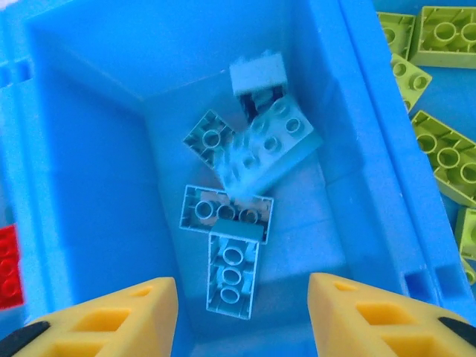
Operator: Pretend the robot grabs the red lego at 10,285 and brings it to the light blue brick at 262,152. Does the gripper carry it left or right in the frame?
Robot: right
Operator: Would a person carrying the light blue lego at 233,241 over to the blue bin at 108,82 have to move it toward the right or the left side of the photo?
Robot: left
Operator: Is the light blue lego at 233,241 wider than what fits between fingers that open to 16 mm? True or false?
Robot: True.
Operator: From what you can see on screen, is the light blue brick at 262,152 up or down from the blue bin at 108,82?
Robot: down
